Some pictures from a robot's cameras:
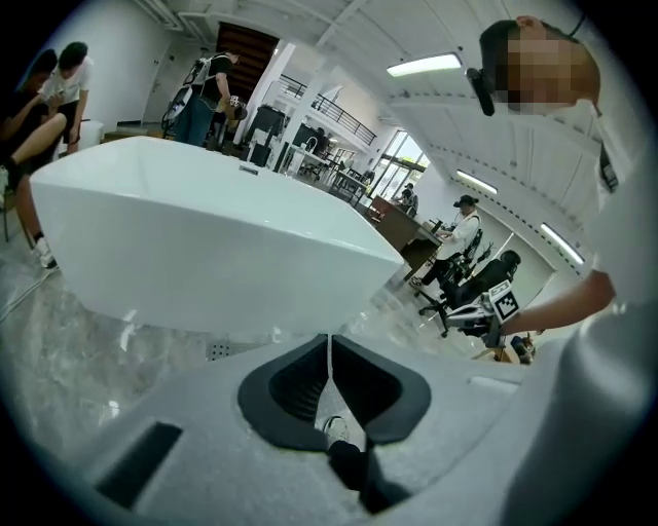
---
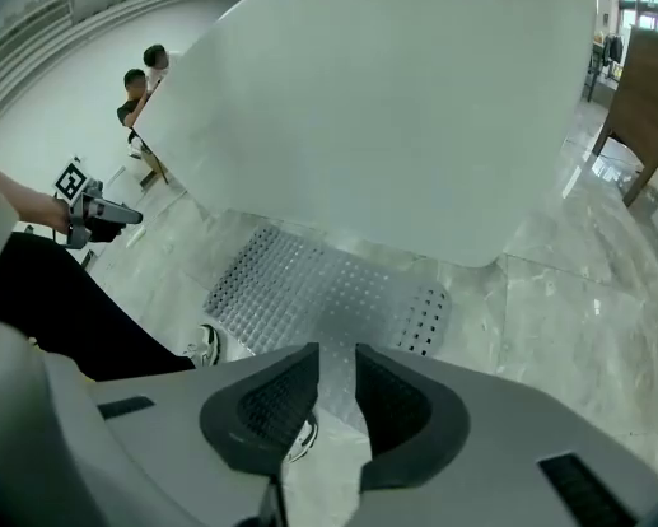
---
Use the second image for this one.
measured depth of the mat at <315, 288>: 0.5 metres
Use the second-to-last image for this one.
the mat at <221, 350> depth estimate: 0.5 metres
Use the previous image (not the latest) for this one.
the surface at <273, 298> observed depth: 0.5 metres
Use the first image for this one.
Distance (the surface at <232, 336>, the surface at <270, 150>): 2.7 metres
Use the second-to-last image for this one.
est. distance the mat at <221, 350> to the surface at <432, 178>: 6.6 metres
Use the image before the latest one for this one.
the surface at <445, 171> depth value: 4.1 metres
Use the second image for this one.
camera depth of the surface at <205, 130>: 0.4 metres
